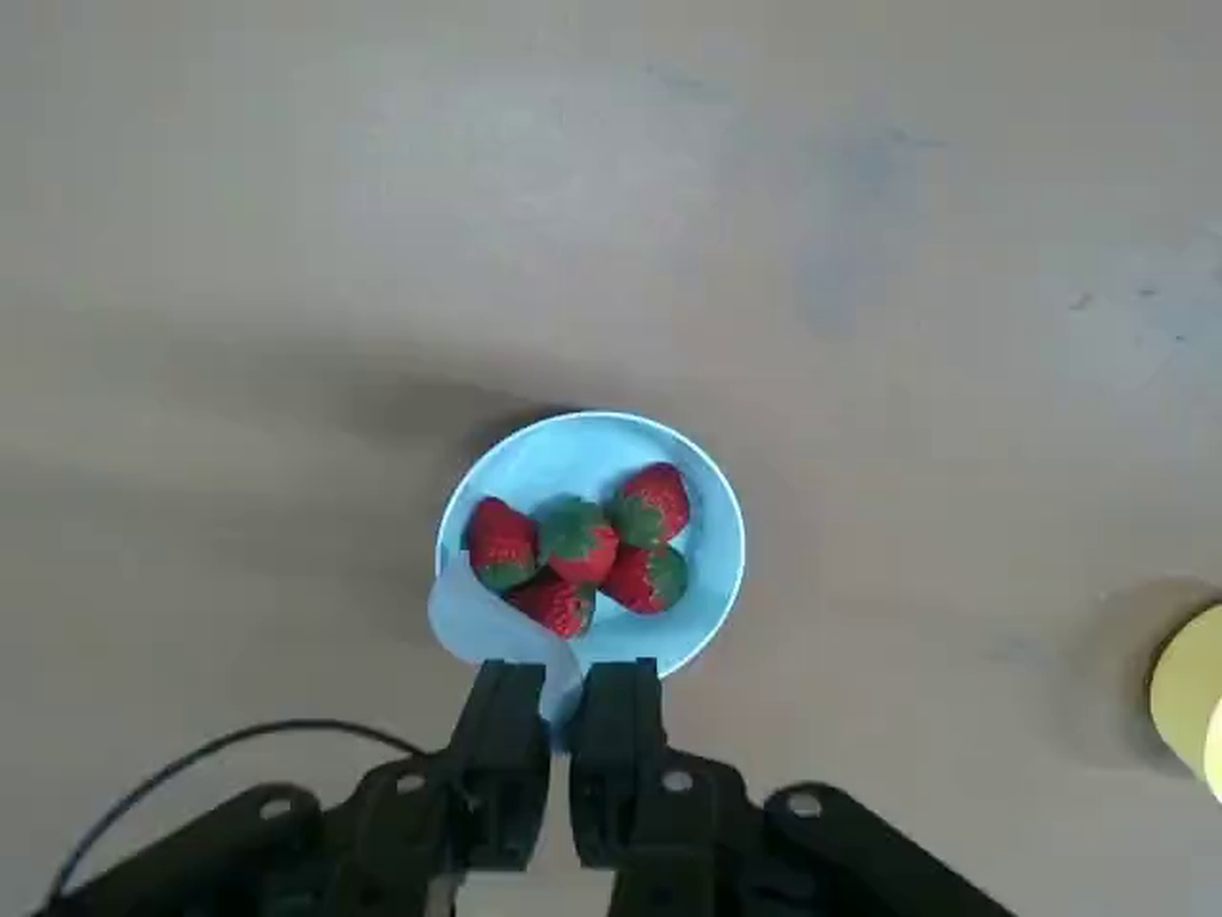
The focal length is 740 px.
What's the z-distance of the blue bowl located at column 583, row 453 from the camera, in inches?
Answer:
about 12in
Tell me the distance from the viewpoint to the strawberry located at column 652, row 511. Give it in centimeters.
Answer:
about 29cm
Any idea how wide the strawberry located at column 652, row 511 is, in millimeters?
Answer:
about 31mm
